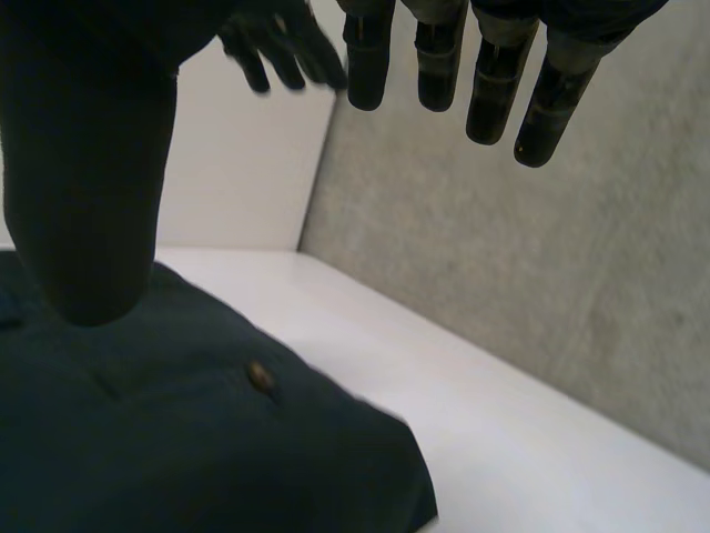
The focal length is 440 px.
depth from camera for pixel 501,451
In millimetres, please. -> 384 mm
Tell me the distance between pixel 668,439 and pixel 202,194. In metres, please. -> 0.753 m
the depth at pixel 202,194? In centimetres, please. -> 75.5 cm
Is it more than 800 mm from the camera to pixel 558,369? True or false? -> false
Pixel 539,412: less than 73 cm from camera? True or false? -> true
